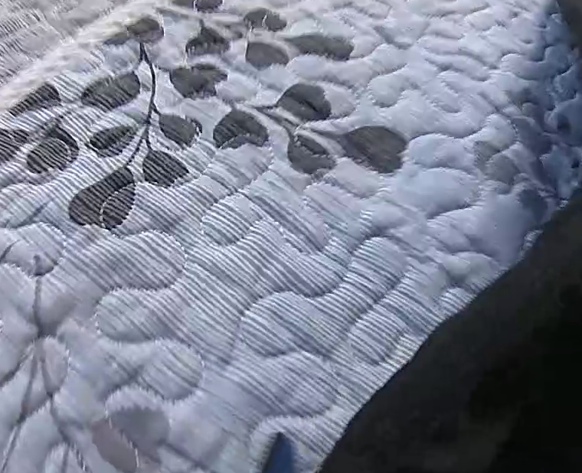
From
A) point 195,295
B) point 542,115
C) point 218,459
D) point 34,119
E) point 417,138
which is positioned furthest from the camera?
point 542,115

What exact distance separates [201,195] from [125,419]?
7.8cm

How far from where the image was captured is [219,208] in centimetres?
16.3

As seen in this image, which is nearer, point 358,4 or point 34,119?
point 34,119

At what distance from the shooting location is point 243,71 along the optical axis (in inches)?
7.63

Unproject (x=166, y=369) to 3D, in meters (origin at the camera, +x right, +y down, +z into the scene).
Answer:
(-0.039, 0.038, 0.136)

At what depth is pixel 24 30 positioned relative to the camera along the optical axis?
0.190m

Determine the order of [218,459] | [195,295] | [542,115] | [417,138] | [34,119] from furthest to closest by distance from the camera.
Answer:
[542,115]
[417,138]
[34,119]
[195,295]
[218,459]

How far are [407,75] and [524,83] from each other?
0.073 meters

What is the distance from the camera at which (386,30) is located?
224mm

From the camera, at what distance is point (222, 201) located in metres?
0.165

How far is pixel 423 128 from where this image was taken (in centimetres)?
19.7

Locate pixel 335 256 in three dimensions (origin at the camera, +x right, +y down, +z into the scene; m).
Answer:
(0.015, 0.007, 0.163)

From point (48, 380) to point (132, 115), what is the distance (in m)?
0.102

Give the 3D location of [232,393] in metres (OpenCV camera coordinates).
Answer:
(-0.019, 0.046, 0.136)

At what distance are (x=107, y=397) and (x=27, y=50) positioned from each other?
0.163 meters

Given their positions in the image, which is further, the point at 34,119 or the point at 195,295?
the point at 34,119

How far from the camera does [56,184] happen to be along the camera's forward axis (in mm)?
157

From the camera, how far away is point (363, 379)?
0.477ft

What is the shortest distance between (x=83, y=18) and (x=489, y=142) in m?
0.202

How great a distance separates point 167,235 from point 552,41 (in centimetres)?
26.6

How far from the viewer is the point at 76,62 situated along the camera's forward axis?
184 millimetres

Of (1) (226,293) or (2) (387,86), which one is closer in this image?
(1) (226,293)
